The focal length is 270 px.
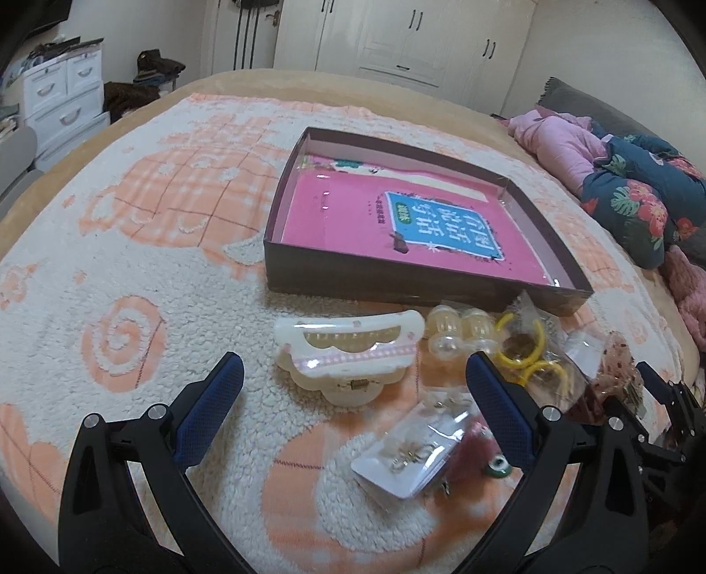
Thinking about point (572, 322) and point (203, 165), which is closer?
point (572, 322)

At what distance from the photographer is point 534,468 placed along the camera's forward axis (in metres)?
0.043

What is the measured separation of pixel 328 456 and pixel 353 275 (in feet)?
0.331

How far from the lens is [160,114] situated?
38.1 cm

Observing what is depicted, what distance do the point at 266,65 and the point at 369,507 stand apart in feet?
11.013

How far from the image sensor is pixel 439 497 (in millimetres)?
98

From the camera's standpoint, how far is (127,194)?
20.4 centimetres

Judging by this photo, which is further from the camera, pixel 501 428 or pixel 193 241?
pixel 193 241

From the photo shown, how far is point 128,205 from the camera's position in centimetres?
19.4

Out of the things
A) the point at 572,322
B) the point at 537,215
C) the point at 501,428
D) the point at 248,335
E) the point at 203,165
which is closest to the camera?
the point at 501,428

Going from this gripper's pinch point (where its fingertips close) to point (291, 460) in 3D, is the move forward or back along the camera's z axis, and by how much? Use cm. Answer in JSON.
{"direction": "back", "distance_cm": 2.8}

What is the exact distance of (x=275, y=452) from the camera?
10.3cm

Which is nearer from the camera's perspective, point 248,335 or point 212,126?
point 248,335

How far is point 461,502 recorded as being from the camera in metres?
0.095

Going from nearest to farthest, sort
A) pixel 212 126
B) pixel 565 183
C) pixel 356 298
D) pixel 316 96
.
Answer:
pixel 356 298, pixel 212 126, pixel 316 96, pixel 565 183

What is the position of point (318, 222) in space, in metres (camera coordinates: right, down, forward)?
(-0.029, -0.049, 0.225)

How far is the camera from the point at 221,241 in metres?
0.188

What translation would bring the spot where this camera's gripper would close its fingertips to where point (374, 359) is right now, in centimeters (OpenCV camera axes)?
(1.0, 0.2, -0.8)

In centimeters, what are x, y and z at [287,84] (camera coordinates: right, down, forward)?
(-22.5, -68.0, 74.2)

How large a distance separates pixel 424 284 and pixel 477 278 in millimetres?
37

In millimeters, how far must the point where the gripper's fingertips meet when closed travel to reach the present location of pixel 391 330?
22

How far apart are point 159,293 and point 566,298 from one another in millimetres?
323

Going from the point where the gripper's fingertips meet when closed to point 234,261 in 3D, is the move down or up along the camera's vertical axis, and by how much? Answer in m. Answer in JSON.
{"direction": "up", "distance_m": 0.049}

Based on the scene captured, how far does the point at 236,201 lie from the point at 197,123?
0.924 ft

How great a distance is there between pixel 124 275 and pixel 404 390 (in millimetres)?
203

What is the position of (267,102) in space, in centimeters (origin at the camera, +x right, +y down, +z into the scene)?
(-19.0, -39.6, 48.8)

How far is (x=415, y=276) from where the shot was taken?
162 millimetres
